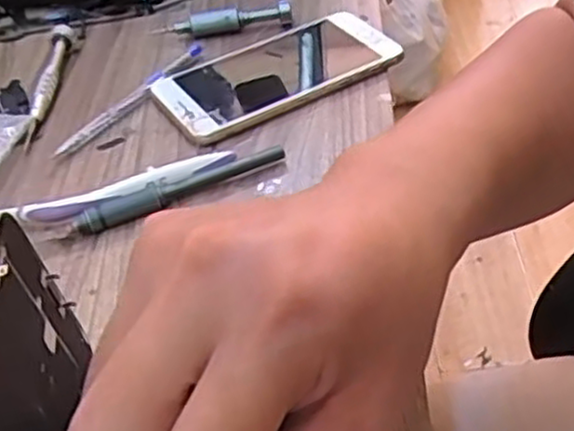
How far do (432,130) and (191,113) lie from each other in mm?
205

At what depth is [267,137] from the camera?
1.480ft

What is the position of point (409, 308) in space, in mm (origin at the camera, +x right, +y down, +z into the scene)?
(36, 27, 210)

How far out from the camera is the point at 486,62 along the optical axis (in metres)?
0.374

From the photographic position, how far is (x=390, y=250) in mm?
207

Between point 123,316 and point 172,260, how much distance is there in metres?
0.024

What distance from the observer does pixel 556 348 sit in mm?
515

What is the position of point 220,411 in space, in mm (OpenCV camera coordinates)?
(-16, 48, 180)

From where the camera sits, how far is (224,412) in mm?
180

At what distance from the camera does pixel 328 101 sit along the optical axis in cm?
47.1

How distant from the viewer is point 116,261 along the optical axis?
1.259 ft

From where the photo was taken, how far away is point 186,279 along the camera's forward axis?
7.51 inches

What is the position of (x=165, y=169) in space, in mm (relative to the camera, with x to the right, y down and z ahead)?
(-65, -24, 415)

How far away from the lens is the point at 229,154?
1.409ft

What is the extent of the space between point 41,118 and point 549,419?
1.221 feet
